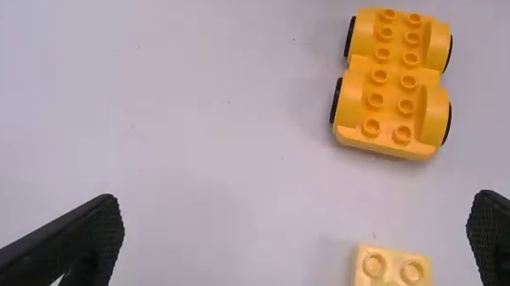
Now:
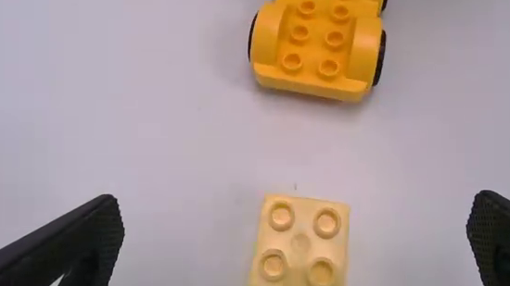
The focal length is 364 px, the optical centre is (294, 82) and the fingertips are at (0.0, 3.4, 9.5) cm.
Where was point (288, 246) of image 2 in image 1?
out of view
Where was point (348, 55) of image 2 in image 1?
[420, 122]
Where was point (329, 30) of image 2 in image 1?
[401, 97]
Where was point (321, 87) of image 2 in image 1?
[396, 149]
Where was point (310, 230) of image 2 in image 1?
[398, 278]
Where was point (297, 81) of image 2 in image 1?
[375, 144]
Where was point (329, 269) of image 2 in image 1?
out of view
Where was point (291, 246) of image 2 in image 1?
out of view
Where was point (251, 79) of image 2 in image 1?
[328, 135]
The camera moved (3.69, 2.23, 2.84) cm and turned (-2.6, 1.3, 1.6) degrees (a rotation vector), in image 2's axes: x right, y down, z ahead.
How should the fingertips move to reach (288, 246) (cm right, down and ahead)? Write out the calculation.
Match in image 1: out of view, so can't triangulate
Depth by eye ≈ 12.3 cm
Right of the camera = (x - centre x) · depth / focal length = (288 - 294) · 12.3 / 364 = -0.2 cm
Down from the camera = (y - centre y) · depth / focal length = (246 - 82) · 12.3 / 364 = 5.5 cm
From the fingertips = (right, down, depth) - fingertips = (-0.2, 5.5, 12.3) - (0.0, 3.4, 9.5) = (-0.2, 2.1, 2.8) cm
Would closing now pinch that exact spot? no
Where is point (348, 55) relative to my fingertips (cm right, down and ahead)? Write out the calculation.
Match in image 1: (420, 122)
Lens distortion: small
With the camera's turn undone = (420, 122) rotated by (2.6, -1.3, -1.6) degrees = (411, 102)
Parallax in x = 411 - 348 = 63 px
Pixels from centre = 411 - 294 = 117 px
Depth = (focal length · move right - pixels from centre · move ahead) / parallax = (364 · 3.69 - 117 · 2.84) / 63 = (1343.16 - 332.28) / 63 = 1010.88 / 63 = 16.0 cm
Right of the camera = (x - centre x) · depth / focal length = (348 - 294) · 16.0 / 364 = 2.4 cm
Down from the camera = (y - centre y) · depth / focal length = (55 - 82) · 16.0 / 364 = -1.2 cm
From the fingertips = (right, down, depth) - fingertips = (2.4, -1.2, 16.0) - (0.0, 3.4, 9.5) = (2.4, -4.6, 6.5) cm
Would closing now pinch that exact spot? no
